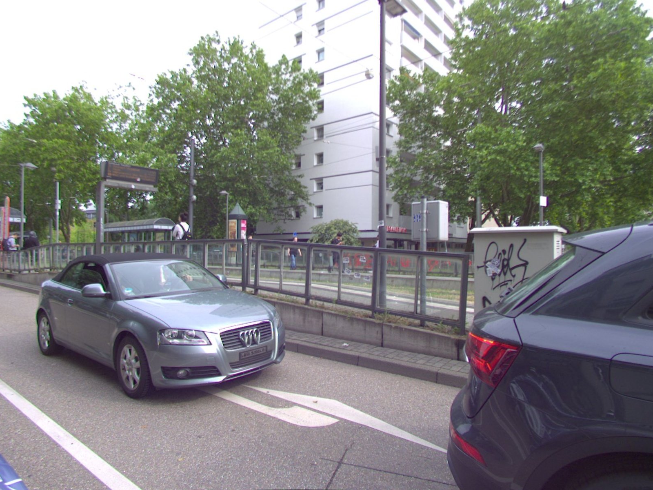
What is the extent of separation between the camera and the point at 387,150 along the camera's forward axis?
576 cm

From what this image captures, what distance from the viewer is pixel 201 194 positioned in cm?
3975

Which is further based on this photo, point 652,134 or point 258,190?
point 258,190

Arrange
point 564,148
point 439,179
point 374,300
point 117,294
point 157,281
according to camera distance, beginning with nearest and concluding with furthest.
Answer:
point 117,294 → point 157,281 → point 374,300 → point 564,148 → point 439,179

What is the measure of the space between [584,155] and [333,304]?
30.7 meters

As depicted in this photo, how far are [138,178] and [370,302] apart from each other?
885 centimetres

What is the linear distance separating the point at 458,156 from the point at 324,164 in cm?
1453

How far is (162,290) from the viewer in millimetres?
5604

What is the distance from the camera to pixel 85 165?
133 feet

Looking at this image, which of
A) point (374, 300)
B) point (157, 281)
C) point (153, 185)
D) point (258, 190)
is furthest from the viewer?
point (258, 190)

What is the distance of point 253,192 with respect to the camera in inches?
1479

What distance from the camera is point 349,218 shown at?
135 ft

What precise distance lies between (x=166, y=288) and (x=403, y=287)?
1069 centimetres

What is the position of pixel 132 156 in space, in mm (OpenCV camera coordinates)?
(-20442, -9068, 41672)

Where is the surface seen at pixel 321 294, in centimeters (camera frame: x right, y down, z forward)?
(-9, 85, 721)

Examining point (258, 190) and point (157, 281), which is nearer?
point (157, 281)

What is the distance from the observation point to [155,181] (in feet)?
40.2

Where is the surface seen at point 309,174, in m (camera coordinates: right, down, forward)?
(-1.87, -7.47, 44.43)

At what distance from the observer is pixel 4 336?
6.69 meters

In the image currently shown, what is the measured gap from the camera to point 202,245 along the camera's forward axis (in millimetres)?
7933

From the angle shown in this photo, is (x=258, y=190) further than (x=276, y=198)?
No

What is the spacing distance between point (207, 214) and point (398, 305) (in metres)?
45.7

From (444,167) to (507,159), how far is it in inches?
285
